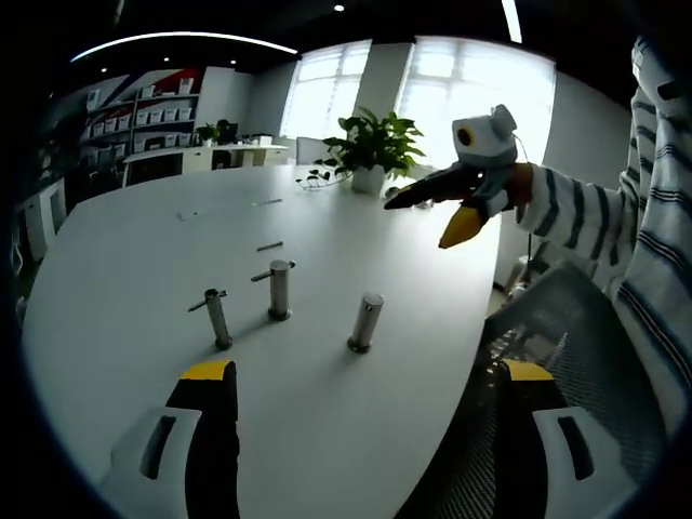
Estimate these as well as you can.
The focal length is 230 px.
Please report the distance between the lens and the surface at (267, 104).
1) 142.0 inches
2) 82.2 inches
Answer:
1
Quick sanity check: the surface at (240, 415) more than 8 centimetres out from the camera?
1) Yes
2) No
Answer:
1
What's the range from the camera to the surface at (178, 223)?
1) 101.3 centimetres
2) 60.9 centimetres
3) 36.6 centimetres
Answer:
3
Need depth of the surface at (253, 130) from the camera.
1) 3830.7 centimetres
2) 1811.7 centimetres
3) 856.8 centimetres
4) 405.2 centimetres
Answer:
4
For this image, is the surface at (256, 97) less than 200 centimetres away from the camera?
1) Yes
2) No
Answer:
2
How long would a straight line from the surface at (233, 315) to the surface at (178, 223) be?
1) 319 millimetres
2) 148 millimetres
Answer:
1
